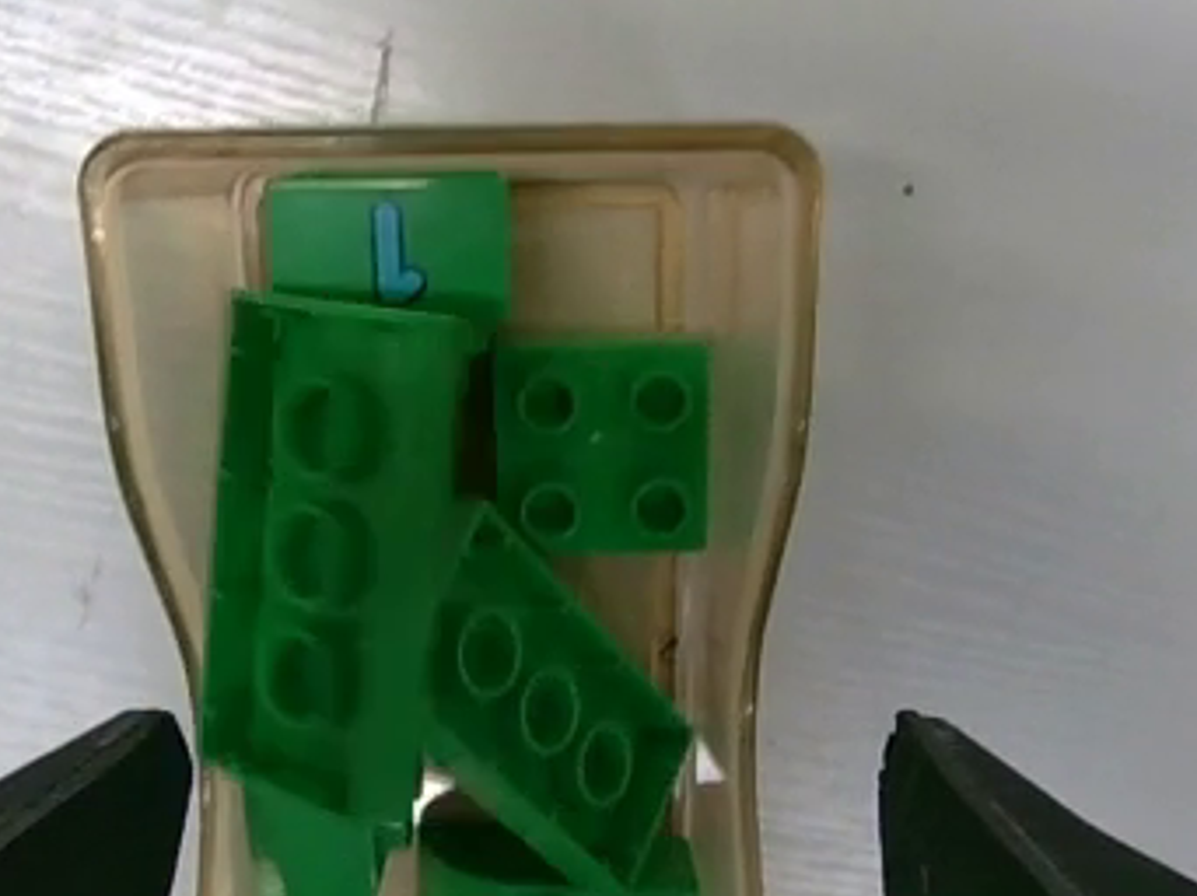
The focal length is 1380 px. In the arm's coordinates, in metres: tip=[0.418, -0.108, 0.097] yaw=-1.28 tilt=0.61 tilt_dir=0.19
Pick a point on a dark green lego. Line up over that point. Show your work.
Dark green lego: pixel (603, 418)
Spot straight below the gripper: (490, 623)
Offset right in the image: about 0.016 m
Offset up in the image: about 0.028 m
Image right, in the arm's axes = (cos(yaw), sin(yaw)) = (cos(-1.28), sin(-1.28)) = (0.287, -0.958)
Image up, in the arm's axes = (-sin(yaw), cos(yaw)) = (0.958, 0.287)
Move = offset right * image right + offset up * image up = 0.016 * (0.287, -0.958) + 0.028 * (0.958, 0.287) = (0.031, -0.007) m
New position = tip + move = (0.418, -0.108) + (0.031, -0.007) = (0.449, -0.115) m
Distance to move = sqrt(0.031^2 + (-0.007)^2) = 0.032 m
Lined up to begin with (within 0.02 m)? 0.032 >= 0.02, so no
